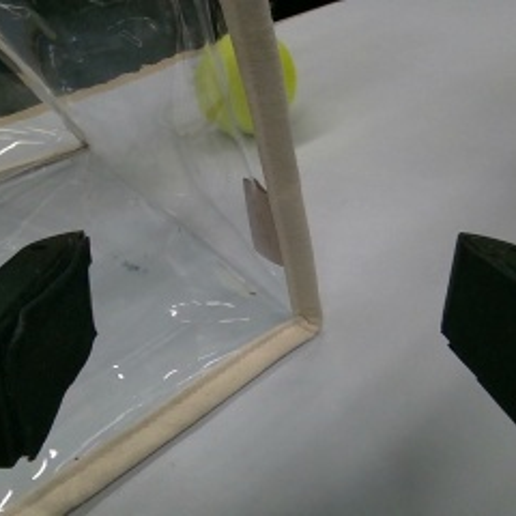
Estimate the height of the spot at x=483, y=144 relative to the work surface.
Its height is 0 millimetres.
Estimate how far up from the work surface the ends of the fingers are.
The tips are 67 millimetres up.
